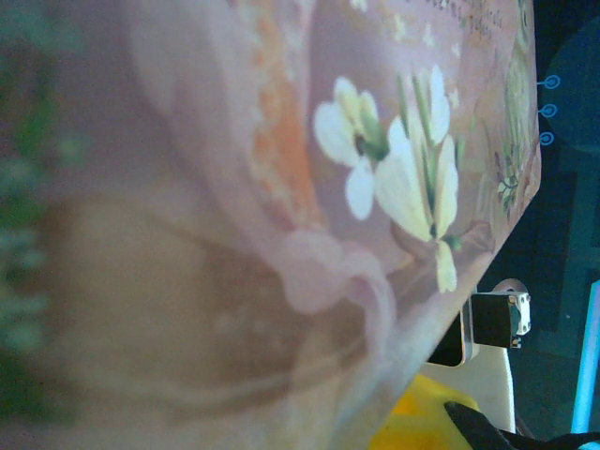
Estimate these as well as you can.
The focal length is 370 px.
How far are the spot at pixel (445, 106) and the spot at pixel (545, 85) from each other? Use m. Reply in plain English.

About 0.535 metres apart.

If I'm looking through this camera, how far away is the spot at pixel (545, 85)? Use m. Reply in plain English.

It's 0.486 metres away.

distance from camera to the spot at pixel (120, 111)? Use m. Reply in plain English.

Roughly 0.034 metres.

The spot at pixel (80, 355) is how far from the spot at pixel (505, 259)? Use m. Reply in plain English.

The distance is about 0.609 metres.

